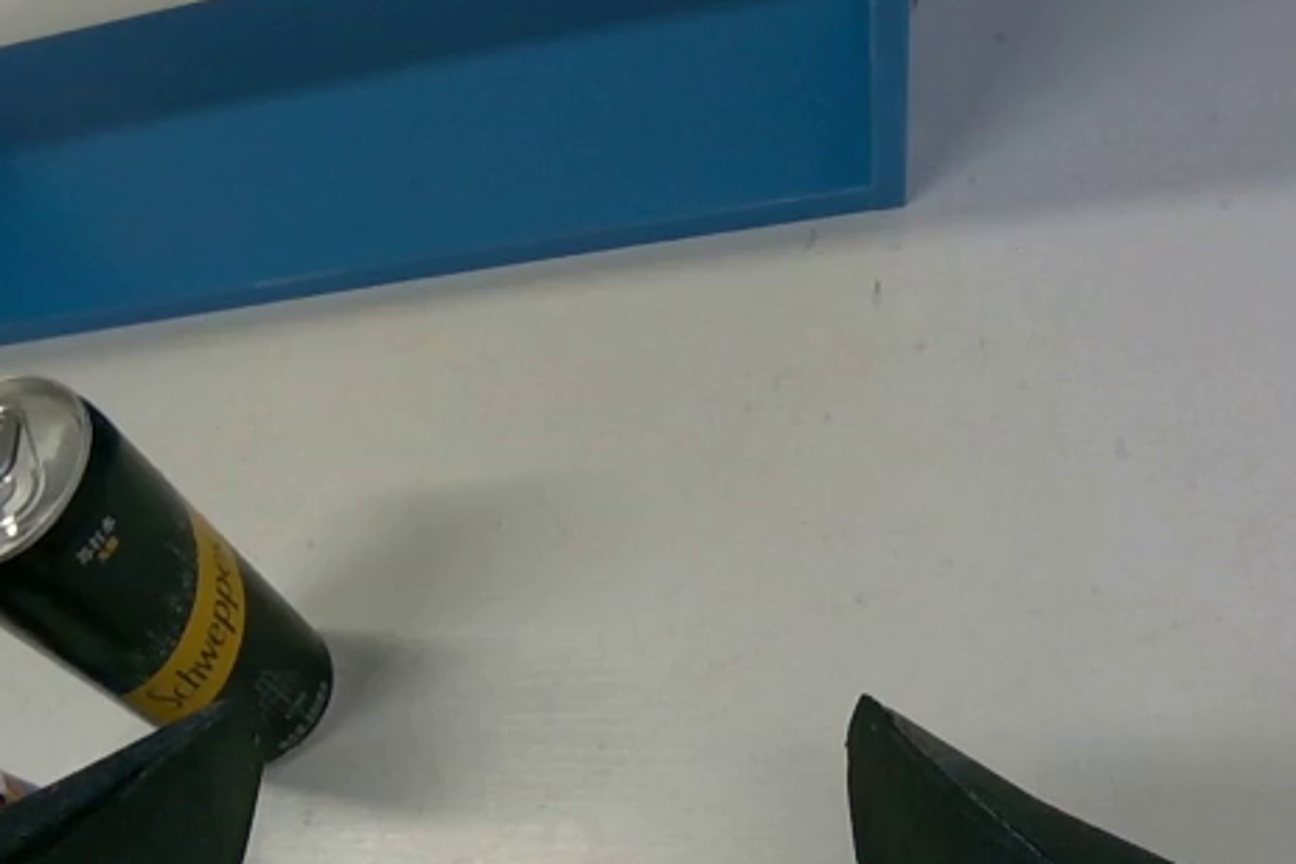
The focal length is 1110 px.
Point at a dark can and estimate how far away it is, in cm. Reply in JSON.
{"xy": [23, 506], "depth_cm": 24.9}
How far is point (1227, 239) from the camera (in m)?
0.368
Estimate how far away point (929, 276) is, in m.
0.391
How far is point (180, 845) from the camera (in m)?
0.123
